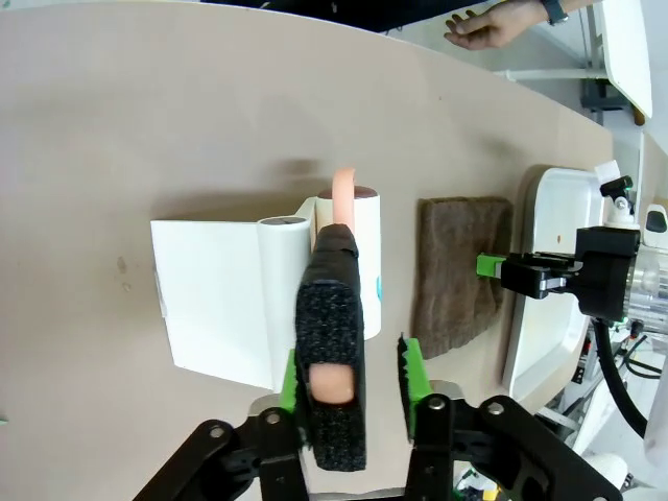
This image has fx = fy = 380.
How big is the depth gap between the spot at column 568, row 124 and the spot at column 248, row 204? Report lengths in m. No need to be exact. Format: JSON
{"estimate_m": 0.25}
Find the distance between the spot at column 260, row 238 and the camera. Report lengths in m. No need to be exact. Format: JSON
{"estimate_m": 0.18}
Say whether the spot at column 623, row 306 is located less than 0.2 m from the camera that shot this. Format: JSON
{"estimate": false}
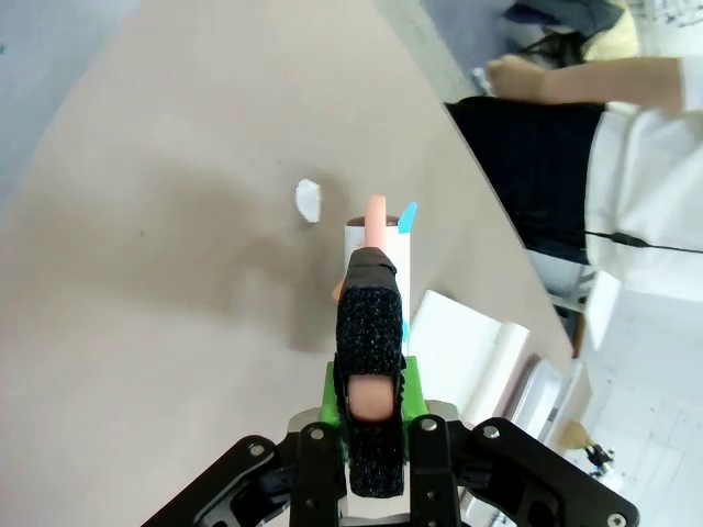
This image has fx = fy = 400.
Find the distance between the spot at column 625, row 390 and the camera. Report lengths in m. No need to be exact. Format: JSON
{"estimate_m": 3.30}
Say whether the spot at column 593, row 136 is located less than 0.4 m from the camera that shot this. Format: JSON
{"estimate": false}
